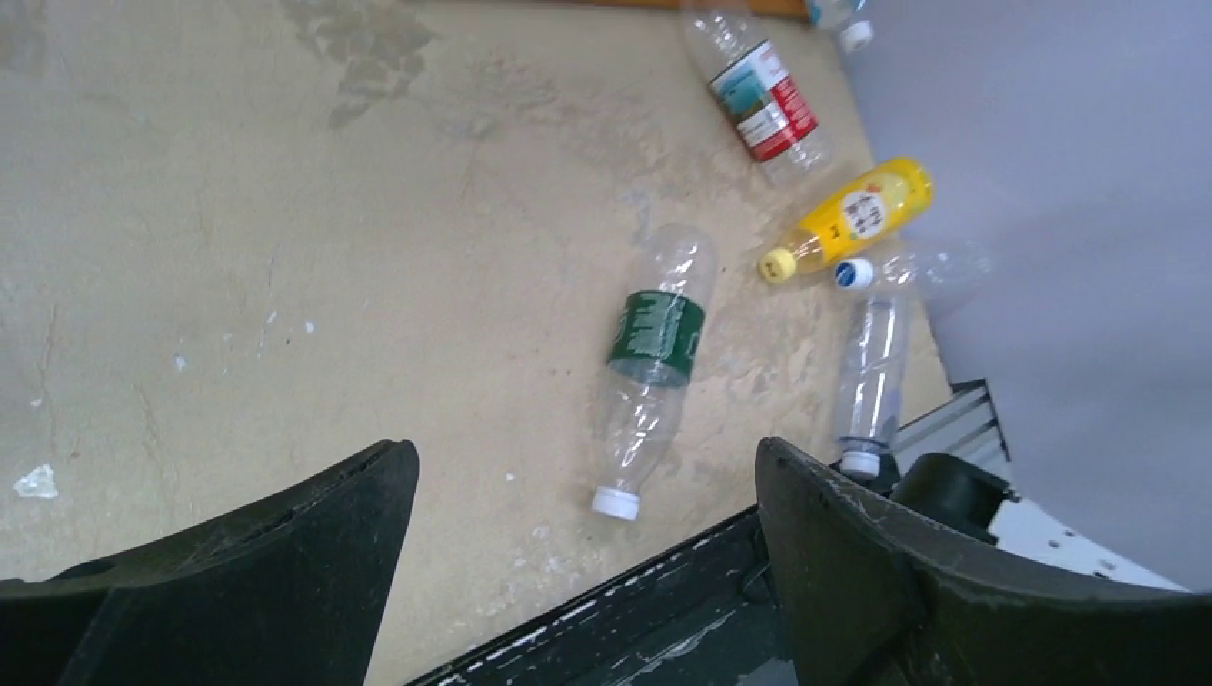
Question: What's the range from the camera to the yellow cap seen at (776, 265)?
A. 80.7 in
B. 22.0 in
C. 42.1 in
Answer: B.

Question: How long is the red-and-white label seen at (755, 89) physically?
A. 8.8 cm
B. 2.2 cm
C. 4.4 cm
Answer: A.

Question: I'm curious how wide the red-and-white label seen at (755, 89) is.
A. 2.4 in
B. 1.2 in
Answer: A.

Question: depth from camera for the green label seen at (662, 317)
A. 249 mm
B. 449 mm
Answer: B.

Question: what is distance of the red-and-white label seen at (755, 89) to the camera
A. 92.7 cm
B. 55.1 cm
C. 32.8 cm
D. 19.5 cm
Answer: B.

